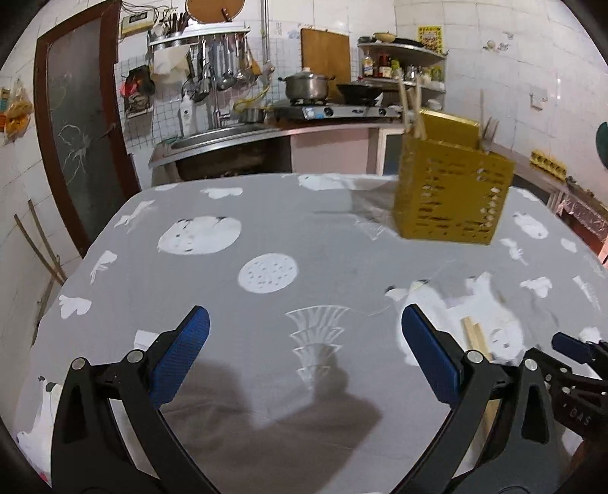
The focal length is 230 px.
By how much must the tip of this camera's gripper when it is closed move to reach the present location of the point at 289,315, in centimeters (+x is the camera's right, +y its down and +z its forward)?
(-1.2, 2.8, 6.6)

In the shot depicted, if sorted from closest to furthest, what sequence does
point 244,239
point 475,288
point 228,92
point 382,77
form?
point 475,288 < point 244,239 < point 228,92 < point 382,77

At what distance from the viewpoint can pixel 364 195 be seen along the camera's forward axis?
1.224 ft

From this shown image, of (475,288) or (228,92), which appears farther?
(228,92)

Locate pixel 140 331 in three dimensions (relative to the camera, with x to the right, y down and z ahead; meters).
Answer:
(-0.151, 0.083, 0.167)

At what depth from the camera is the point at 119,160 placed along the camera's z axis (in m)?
1.013

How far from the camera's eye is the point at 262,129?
0.989m

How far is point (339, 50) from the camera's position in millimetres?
1318

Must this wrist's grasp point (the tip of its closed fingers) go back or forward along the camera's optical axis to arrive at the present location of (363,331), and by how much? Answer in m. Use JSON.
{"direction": "forward", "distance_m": 0.050}

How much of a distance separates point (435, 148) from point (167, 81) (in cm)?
128.7

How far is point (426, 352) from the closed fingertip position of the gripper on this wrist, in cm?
7.3

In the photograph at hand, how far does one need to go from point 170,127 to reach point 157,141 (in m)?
0.110

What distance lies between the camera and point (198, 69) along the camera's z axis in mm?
960

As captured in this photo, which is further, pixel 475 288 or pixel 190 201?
pixel 190 201

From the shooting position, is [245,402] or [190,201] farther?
[190,201]

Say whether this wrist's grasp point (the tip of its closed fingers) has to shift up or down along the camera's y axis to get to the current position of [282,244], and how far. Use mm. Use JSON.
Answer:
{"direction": "up", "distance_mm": 31}

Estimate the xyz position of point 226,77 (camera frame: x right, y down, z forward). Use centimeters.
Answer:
(-44.3, -94.1, 105.2)

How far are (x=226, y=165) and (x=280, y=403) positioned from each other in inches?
39.05

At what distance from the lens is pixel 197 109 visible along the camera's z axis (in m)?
1.121

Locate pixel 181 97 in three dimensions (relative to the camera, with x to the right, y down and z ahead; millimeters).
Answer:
(-702, -831, 1027)

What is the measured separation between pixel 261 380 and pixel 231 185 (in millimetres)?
358

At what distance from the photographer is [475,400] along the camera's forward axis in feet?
0.139

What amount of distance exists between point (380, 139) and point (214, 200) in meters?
1.194

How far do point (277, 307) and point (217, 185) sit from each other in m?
0.309

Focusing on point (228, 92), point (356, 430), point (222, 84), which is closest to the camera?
point (356, 430)

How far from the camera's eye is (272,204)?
35.4 cm

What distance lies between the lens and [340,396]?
0.446 ft
